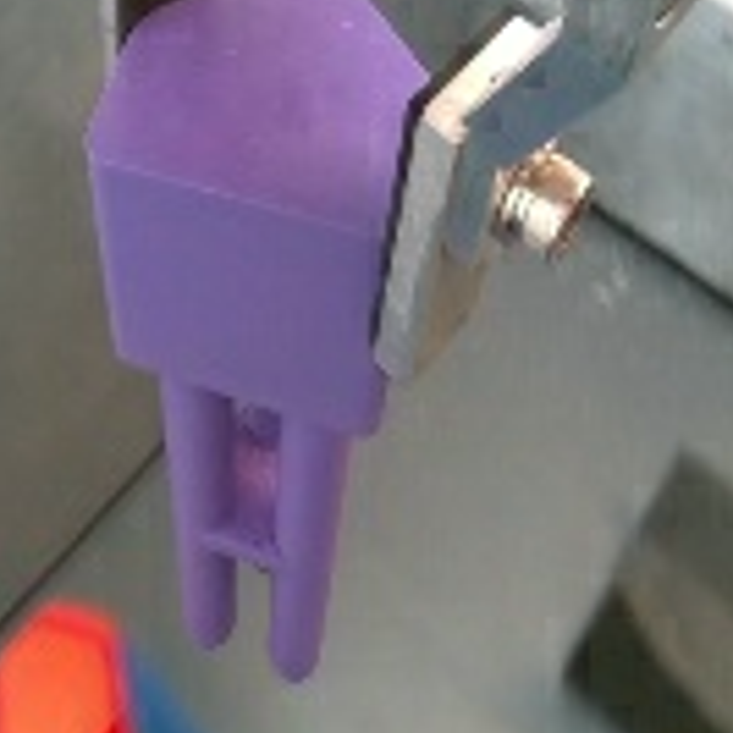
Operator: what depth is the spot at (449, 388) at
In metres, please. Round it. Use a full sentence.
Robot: The depth of the spot at (449, 388) is 0.51 metres.
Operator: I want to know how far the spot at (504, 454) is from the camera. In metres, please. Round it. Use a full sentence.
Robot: Along the camera's viewing axis, the spot at (504, 454) is 0.49 metres out.
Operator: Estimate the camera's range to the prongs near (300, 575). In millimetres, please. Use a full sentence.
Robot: The prongs near (300, 575) is at a depth of 224 millimetres.
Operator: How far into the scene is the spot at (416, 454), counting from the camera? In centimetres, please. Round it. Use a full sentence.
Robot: From the viewpoint of this photo, the spot at (416, 454) is 48 centimetres away.
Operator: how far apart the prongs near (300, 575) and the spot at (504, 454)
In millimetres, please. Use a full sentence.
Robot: The segment joining the prongs near (300, 575) and the spot at (504, 454) has a length of 283 millimetres.
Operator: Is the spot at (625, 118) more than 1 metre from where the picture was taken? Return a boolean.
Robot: False
